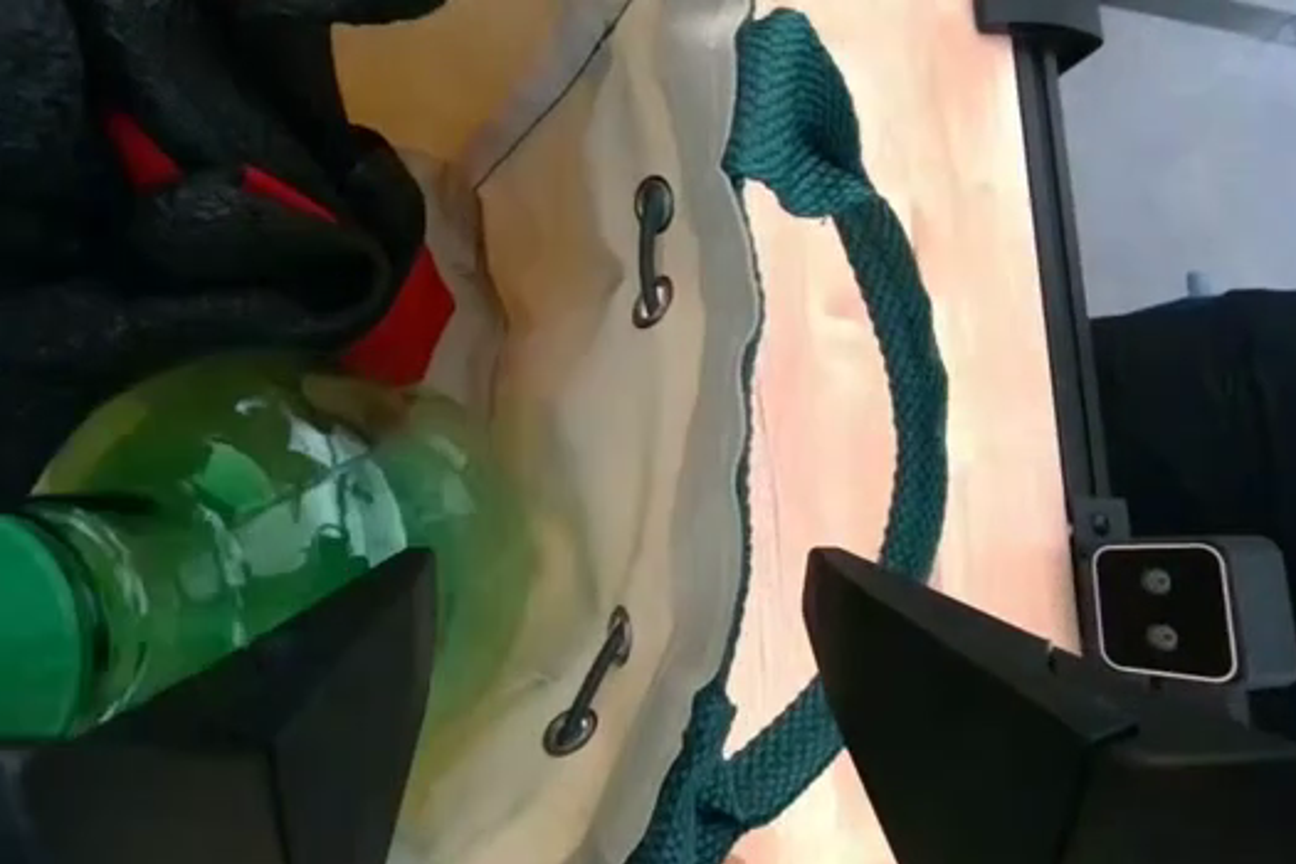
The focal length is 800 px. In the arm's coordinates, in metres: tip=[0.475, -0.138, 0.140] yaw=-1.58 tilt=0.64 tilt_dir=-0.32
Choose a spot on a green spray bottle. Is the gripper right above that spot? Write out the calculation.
Green spray bottle: pixel (228, 544)
Spot straight below the gripper: (488, 629)
Error right in the image ≈ -0.055 m
Error up in the image ≈ 0.007 m
Image right, in the arm's axes = (cos(yaw), sin(yaw)) = (cos(-1.58), sin(-1.58)) = (-0.009, -1.000)
Image up, in the arm's axes = (-sin(yaw), cos(yaw)) = (1.000, -0.009)
Move = error right * image right + error up * image up = -0.055 * (-0.009, -1.000) + 0.007 * (1.000, -0.009) = (0.007, 0.055) m
Target = tip + move = (0.475, -0.138) + (0.007, 0.055) = (0.482, -0.083) m
Length of the move = sqrt(0.007^2 + 0.055^2) = 0.055 m
Lined up (within 0.02 m)? 0.055 >= 0.02, so no
